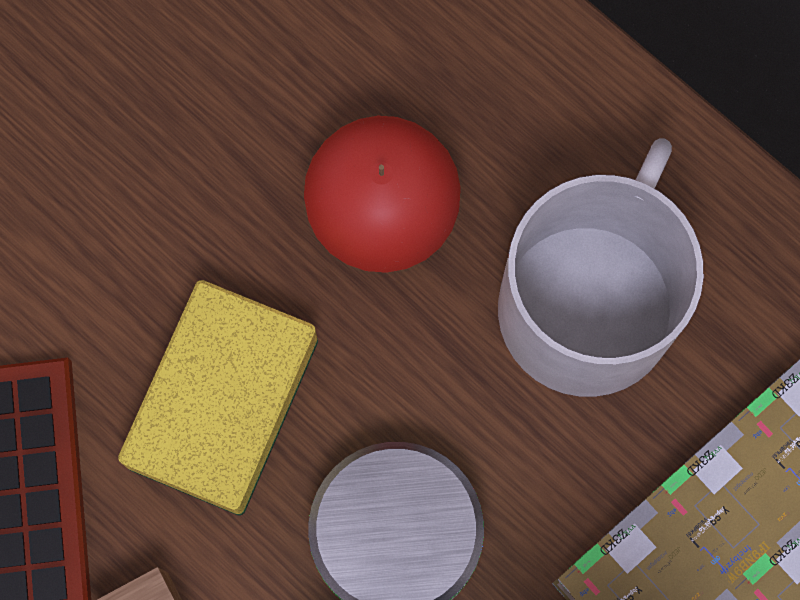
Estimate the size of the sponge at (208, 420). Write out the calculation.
True span ≈ 10.0 cm
Edge pixels: (179, 490), (259, 303)
Apparent span = √((259 − 179)² + (490 − 303)²) = 203 px
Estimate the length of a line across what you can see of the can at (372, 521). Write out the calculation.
True span ≈ 8.4 cm
Edge pixels: (309, 521), (483, 521)
Apparent span = 483 − 309 = 174 px
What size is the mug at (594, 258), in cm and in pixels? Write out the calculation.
True span ≈ 10.2 cm
Edge pixels: (560, 185), (648, 372)
Apparent span = √((648 − 560)² + (372 − 185)²) = 207 px
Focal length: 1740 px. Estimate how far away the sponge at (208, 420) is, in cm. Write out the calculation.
Distance from the camera = focal length × true span ÷ apparent span = 1740 × 10.0 ÷ 203 = 85.7 cm
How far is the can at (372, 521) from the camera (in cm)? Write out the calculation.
Distance from the camera = focal length × true span ÷ apparent span = 1740 × 8.4 ÷ 174 = 84.0 cm
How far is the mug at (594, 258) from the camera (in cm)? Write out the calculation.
Distance from the camera = focal length × true span ÷ apparent span = 1740 × 10.2 ÷ 207 = 85.7 cm
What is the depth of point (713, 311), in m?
0.895
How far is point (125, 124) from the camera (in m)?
0.918
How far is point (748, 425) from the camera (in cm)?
84.9
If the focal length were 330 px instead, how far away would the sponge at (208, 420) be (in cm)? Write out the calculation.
Distance from the camera = focal length × true span ÷ apparent span = 330 × 10.0 ÷ 203 = 16.3 cm
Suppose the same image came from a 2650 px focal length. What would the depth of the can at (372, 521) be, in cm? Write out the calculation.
Distance from the camera = focal length × true span ÷ apparent span = 2650 × 8.4 ÷ 174 = 127.9 cm
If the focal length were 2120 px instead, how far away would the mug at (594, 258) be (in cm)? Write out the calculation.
Distance from the camera = focal length × true span ÷ apparent span = 2120 × 10.2 ÷ 207 = 104.5 cm
